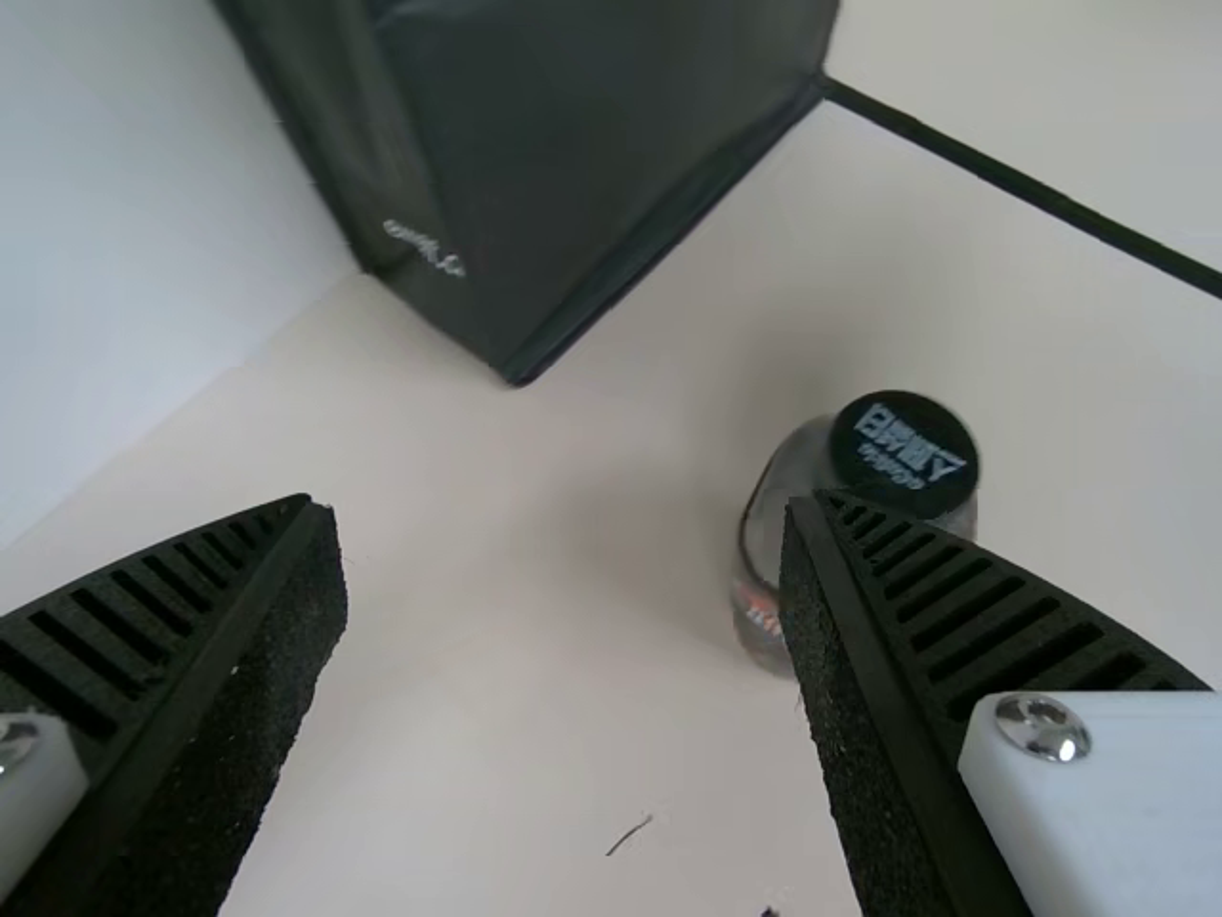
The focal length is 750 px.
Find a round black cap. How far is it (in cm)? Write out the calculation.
Position in the image: (905, 453)
Opposite edges: (832, 427), (979, 476)
Apparent size = √((979 − 832)² + (476 − 427)²) = 155 px
Physical size ≈ 3.7 cm
Depth = focal length × physical size / apparent size = 750 × 3.7 / 155 = 17.9 cm
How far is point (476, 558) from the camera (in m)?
0.353
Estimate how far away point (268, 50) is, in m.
0.293
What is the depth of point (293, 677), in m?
0.101
